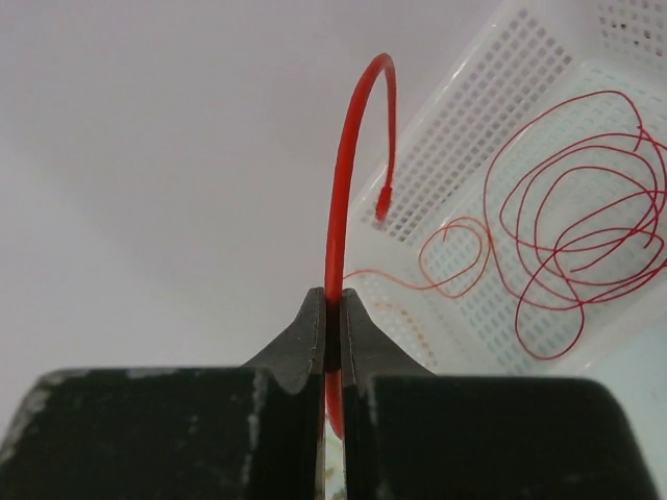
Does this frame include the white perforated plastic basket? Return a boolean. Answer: True
